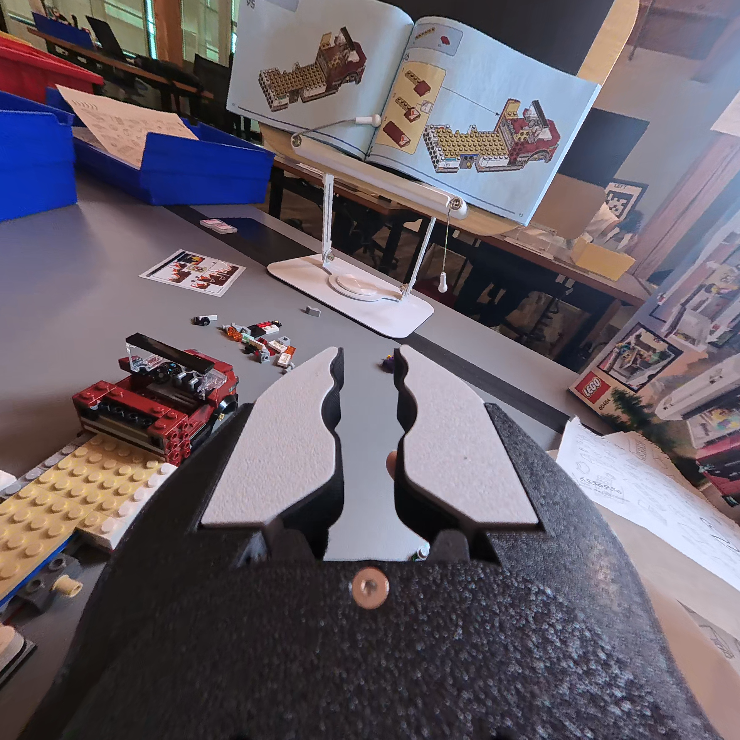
1. Find which of the point at x=49, y=314 and the open instruction book at x=400, y=88 lies farther from the camera. Tell me briefly.
The open instruction book at x=400, y=88 is the more distant one.
2. Find which of the grey table at x=80, y=280 and the white stand at x=352, y=292 lies farther from the camera. Tell me briefly.
The white stand is the more distant one.
3. Find which of the box at x=660, y=360 and the point at x=574, y=237 lies farther from the camera. Tell me briefly.
The point at x=574, y=237 is the more distant one.
